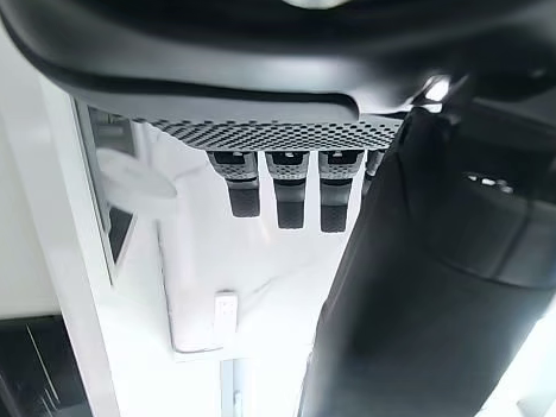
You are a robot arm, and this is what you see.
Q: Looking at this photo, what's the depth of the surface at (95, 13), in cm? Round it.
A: Around 5 centimetres
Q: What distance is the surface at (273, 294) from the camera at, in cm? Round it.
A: Around 122 centimetres
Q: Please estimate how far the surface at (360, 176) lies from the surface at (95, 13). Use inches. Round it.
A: Around 6 inches
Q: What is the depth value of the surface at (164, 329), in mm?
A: Around 1051 millimetres
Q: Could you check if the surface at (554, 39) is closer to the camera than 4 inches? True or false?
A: True
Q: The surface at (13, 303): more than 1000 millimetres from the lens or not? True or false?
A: False
